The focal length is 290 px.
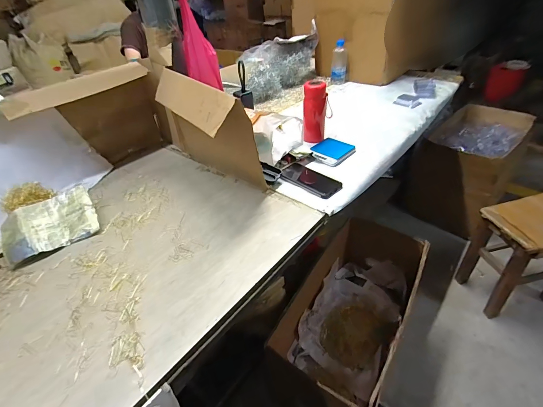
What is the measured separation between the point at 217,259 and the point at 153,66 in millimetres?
667

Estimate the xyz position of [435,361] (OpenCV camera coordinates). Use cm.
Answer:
(61.6, 59.6, 108.3)

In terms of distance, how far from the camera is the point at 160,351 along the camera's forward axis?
442 mm

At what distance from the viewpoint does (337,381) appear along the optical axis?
973 mm

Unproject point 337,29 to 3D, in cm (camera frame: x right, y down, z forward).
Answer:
(31.4, -82.9, 137.1)

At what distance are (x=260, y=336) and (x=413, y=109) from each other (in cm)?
102.4

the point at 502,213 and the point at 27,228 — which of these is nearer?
the point at 27,228

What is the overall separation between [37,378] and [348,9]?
1.56 m

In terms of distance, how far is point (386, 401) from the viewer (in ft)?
3.21

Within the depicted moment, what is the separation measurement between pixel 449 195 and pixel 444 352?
762mm

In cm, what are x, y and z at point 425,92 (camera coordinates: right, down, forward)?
(66.8, -48.1, 124.7)

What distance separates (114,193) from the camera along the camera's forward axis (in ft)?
2.60

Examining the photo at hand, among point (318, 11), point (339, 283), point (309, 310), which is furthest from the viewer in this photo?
point (318, 11)

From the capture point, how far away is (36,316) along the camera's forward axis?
50.2 centimetres

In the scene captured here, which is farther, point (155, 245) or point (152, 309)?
point (155, 245)

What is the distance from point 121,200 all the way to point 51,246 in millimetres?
190

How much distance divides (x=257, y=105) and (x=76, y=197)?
81.5 centimetres

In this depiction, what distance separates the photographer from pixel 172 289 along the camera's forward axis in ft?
1.73

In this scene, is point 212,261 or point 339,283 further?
point 339,283

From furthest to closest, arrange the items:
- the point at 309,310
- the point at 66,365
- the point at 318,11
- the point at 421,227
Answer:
1. the point at 421,227
2. the point at 318,11
3. the point at 309,310
4. the point at 66,365

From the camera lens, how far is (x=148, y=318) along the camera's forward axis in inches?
19.10

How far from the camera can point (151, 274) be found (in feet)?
1.83

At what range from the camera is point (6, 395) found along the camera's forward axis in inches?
16.25
